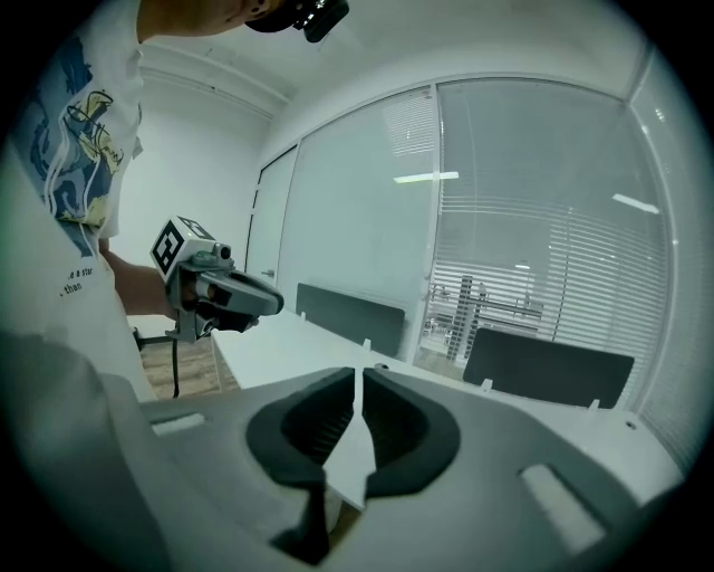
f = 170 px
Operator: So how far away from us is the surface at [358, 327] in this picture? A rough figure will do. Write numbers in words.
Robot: eighty-six centimetres
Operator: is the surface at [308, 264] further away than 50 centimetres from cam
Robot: yep
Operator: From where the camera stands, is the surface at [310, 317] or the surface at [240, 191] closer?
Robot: the surface at [310, 317]
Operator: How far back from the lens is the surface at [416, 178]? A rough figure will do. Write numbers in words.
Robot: seventy centimetres
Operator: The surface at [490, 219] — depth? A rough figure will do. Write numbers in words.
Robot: fifty-four centimetres
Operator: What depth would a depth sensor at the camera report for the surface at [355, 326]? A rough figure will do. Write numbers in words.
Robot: eighty-eight centimetres
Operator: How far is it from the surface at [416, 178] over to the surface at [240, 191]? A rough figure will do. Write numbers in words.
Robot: two hundred forty centimetres
